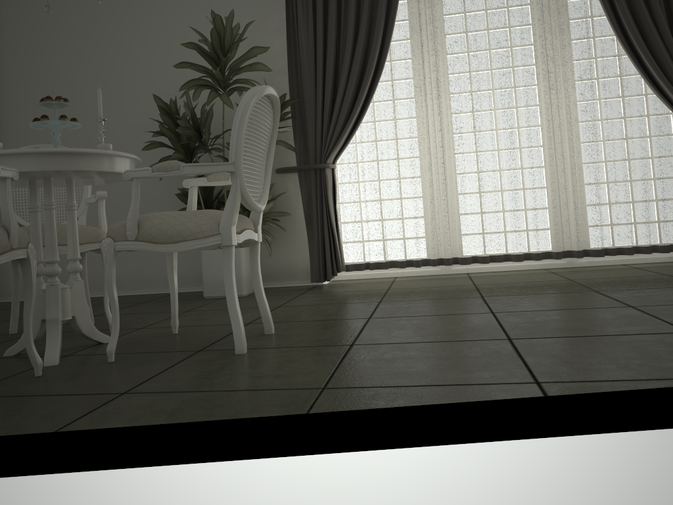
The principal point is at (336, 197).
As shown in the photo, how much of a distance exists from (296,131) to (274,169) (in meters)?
0.41

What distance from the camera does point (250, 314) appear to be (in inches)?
128

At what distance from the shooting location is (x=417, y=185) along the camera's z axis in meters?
4.61

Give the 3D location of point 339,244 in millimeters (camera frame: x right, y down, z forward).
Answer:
(23, 363, 4458)

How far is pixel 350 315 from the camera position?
9.69 ft

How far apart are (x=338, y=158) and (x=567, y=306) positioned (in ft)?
7.25

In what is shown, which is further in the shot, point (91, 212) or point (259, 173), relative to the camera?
point (91, 212)

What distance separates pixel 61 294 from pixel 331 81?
106 inches

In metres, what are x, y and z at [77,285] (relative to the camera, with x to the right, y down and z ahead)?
(-1.14, 0.38, 2.55)

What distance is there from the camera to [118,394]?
1.74 meters

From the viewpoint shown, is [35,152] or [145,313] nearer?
[35,152]

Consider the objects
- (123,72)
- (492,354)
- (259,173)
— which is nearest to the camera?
(492,354)

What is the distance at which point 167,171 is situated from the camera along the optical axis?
2198 mm

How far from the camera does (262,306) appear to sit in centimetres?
258

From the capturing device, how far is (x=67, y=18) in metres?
5.21

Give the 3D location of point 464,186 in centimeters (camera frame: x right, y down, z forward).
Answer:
(99, -9, 448)

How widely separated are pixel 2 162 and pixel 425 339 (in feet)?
5.70

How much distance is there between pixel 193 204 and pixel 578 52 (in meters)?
3.21

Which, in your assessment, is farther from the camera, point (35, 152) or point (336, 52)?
point (336, 52)

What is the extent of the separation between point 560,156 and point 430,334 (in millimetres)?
2660

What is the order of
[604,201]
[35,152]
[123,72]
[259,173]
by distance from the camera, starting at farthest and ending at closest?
[123,72], [604,201], [259,173], [35,152]

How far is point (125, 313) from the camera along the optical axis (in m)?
3.69

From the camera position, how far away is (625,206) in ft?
14.0
